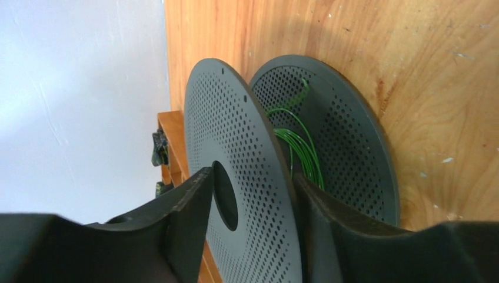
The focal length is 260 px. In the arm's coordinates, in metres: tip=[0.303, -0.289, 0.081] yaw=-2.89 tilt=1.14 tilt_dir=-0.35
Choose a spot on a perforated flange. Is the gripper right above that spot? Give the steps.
Perforated flange: pixel (333, 111)
Going straight down, the gripper lands at: (252, 175)
Offset right in the picture ≈ 0.003 m
Offset up in the picture ≈ 0.034 m
Picture right, in the arm's axes = (cos(yaw), sin(yaw)) = (cos(-2.89), sin(-2.89)) = (-0.969, -0.249)
Picture up, in the arm's axes = (-sin(yaw), cos(yaw)) = (0.249, -0.969)
Move = offset right * picture right + offset up * picture up = 0.003 * (-0.969, -0.249) + 0.034 * (0.249, -0.969) = (0.006, -0.034) m
New position = tip + move = (0.303, -0.289) + (0.006, -0.034) = (0.309, -0.323) m
Distance to move = sqrt(0.006^2 + (-0.034)^2) = 0.035 m
Lined up (within 0.02 m)? 0.035 >= 0.02, so no
